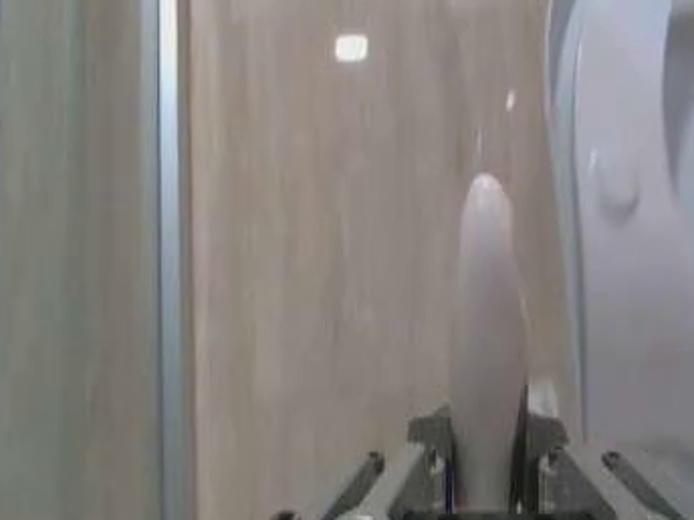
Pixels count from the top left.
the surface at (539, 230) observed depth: 87.2 cm
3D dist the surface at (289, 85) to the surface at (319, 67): 4.5 cm
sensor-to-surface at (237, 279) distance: 87.5 cm
